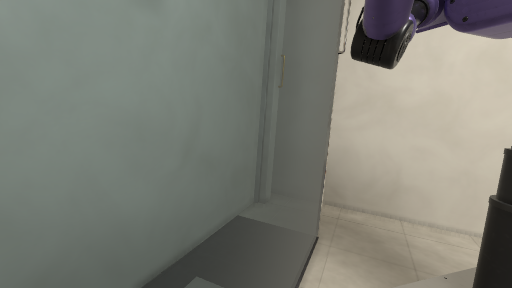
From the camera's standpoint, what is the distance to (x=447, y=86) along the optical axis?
1795 millimetres

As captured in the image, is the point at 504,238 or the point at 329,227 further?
the point at 329,227

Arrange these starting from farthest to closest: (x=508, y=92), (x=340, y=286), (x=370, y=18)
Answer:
(x=508, y=92)
(x=340, y=286)
(x=370, y=18)

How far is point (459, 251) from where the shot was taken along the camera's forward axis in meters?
1.597

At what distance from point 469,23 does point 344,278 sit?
3.825 feet

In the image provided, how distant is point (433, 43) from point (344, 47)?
36.11 inches

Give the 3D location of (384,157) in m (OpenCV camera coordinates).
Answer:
(1.030, 0.108, 2.008)

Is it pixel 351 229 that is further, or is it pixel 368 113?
pixel 368 113

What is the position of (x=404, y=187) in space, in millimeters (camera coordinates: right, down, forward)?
(1169, 342, 1973)

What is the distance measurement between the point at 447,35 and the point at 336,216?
153.6cm

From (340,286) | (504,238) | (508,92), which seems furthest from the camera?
(508,92)

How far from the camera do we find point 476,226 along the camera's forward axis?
181.1 cm

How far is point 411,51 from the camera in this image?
73.27 inches

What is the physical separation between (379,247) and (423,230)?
0.547 metres

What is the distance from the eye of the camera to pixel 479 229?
180.5cm

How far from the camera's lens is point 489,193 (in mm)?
1761

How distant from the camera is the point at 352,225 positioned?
1.861m

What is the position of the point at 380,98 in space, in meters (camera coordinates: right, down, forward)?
(0.982, -0.359, 1.976)

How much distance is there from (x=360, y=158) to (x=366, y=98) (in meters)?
0.491

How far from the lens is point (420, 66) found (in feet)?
6.063

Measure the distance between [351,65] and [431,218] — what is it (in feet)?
4.398

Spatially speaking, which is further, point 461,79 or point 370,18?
point 461,79

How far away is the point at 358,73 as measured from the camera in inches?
79.61
